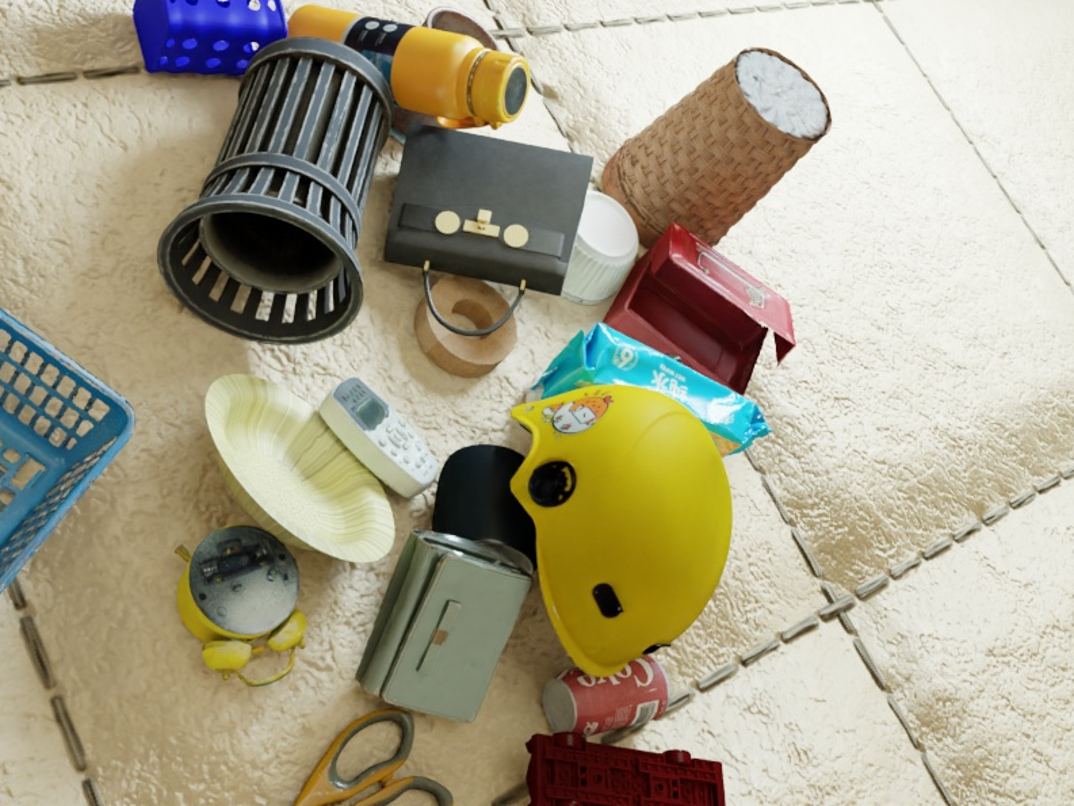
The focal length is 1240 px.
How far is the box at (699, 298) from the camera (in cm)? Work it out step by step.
Opposite edges: (632, 267), (785, 356)
Physical size across the view ~ 17.9 cm
Apparent size = sqrt((785 - 632)**2 + (356 - 267)**2) = 177 px
Depth = focal length * physical size / apparent size = 1240 * 17.9 / 177 = 125.4 cm
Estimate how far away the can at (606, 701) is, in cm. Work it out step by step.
Opposite edges: (542, 709), (668, 687)
Physical size across the view ~ 10.3 cm
Apparent size = sqrt((668 - 542)**2 + (709 - 687)**2) = 128 px
Depth = focal length * physical size / apparent size = 1240 * 10.3 / 128 = 99.8 cm
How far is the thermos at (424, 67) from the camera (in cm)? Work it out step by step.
Opposite edges: (290, 16), (523, 106)
Physical size across the view ~ 23.0 cm
Apparent size = sqrt((523 - 290)**2 + (106 - 16)**2) = 250 px
Depth = focal length * physical size / apparent size = 1240 * 23.0 / 250 = 114.1 cm
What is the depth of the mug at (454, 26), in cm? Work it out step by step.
Opposite edges: (444, 7), (402, 137)
Physical size across the view ~ 13.6 cm
Apparent size = sqrt((444 - 402)**2 + (137 - 7)**2) = 137 px
Depth = focal length * physical size / apparent size = 1240 * 13.6 / 137 = 123.1 cm
